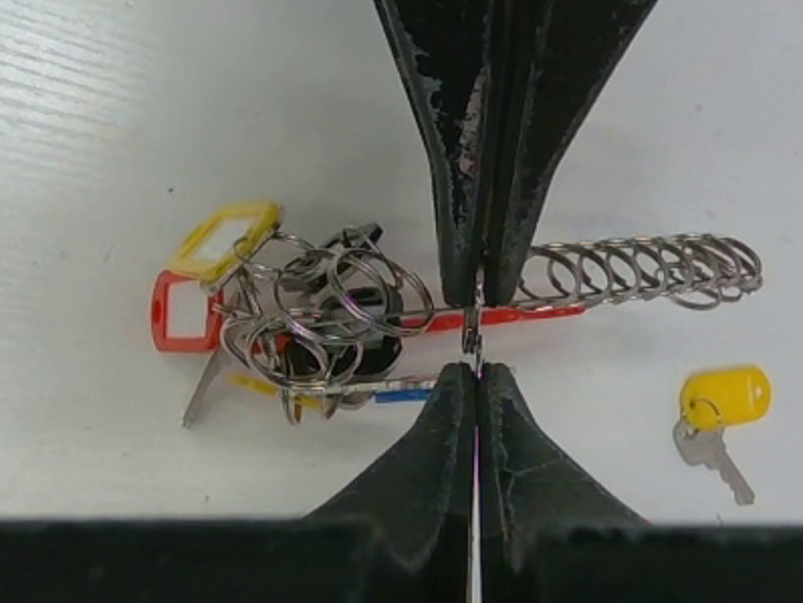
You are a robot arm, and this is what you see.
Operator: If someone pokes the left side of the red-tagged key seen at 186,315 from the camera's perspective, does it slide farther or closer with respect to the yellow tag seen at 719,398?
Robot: Closer.
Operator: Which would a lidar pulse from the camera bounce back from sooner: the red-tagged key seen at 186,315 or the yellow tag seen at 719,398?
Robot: The red-tagged key.
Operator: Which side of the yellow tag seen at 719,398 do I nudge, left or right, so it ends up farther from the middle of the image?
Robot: Left.
